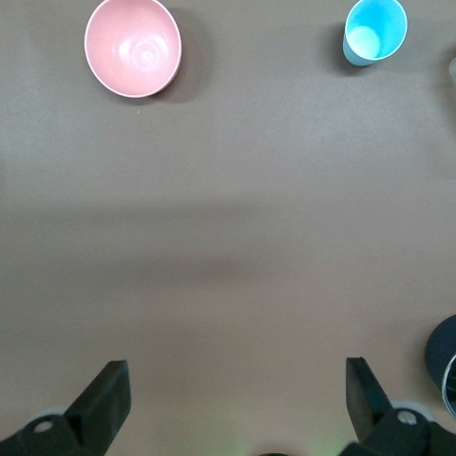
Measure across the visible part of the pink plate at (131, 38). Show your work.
Actual size ≈ 13.1 cm
Edges: (85, 48), (180, 48)
Apparent size = 180 − 85 = 95 px
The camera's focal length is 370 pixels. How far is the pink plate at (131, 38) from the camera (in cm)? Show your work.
Depth = focal length × actual size ÷ apparent size = 370 × 13.1 ÷ 95 = 51.0 cm
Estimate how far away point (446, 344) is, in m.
0.568
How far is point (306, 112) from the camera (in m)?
0.556
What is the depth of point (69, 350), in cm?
65.8
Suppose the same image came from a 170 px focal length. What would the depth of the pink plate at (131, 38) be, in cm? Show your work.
Depth = focal length × actual size ÷ apparent size = 170 × 13.1 ÷ 95 = 23.4 cm
